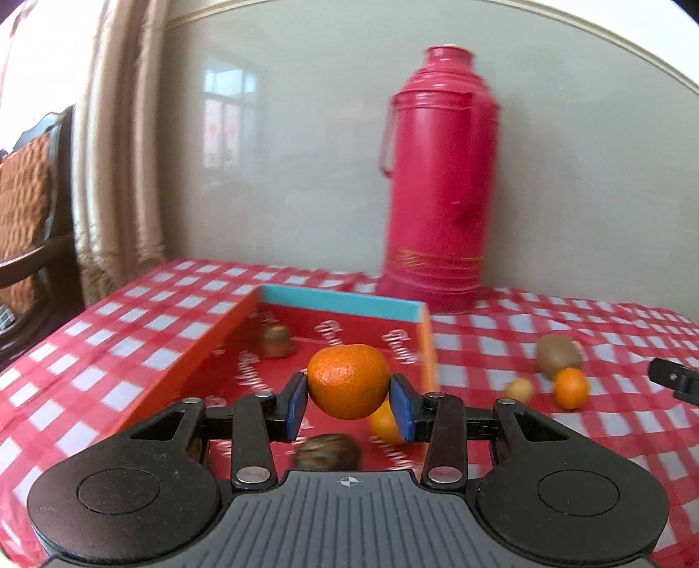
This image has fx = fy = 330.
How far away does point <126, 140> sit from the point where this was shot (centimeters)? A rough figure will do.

roughly 46 centimeters

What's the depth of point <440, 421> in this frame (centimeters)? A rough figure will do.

roughly 8 centimeters

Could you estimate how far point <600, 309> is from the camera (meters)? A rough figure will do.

roughly 0.45 meters

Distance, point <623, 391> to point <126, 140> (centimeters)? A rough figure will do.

roughly 86 centimeters

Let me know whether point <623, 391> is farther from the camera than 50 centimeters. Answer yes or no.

no

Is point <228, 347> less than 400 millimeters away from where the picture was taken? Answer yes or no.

yes

